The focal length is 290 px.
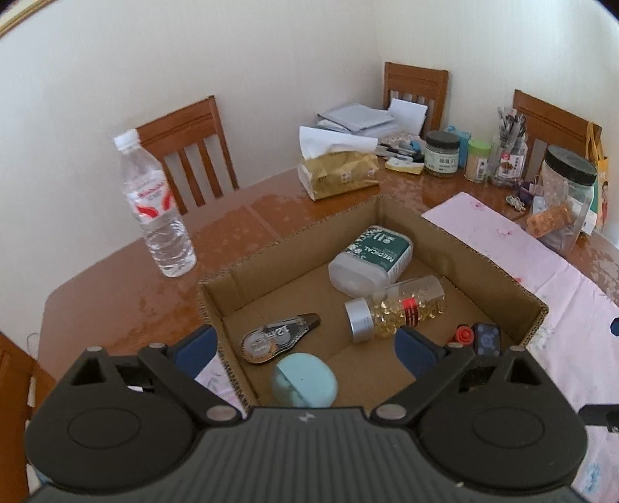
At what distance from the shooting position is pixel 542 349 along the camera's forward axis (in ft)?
0.739

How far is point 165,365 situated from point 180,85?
1.127 metres

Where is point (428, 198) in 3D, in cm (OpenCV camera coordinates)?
(21.0, -10.5, 45.7)

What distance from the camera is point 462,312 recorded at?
0.880 feet

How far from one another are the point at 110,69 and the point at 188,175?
0.549m

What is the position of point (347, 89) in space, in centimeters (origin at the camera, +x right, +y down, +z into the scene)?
(20.4, -84.9, 125.3)

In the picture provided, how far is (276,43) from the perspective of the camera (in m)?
0.952

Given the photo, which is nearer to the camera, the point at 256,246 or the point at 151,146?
the point at 256,246

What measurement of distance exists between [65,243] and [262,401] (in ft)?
3.823

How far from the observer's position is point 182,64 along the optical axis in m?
0.818

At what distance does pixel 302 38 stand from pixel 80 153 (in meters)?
1.027

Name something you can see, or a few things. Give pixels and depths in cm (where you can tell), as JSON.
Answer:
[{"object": "pen holder", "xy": [508, 155], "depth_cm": 40.9}, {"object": "large clear jar", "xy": [565, 201]}, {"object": "water bottle", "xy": [155, 208]}, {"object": "tissue pack", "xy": [337, 174], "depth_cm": 46.6}, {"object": "wooden table", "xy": [128, 294], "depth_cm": 38.6}, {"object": "red-wheeled toy", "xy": [478, 337], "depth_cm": 21.7}]

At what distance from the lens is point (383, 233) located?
31.8 centimetres

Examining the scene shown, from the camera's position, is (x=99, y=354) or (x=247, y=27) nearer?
(x=99, y=354)

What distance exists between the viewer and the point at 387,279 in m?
0.277

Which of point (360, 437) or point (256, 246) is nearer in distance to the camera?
point (360, 437)

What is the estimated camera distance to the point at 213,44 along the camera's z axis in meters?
0.834

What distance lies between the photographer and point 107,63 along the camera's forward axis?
652 mm
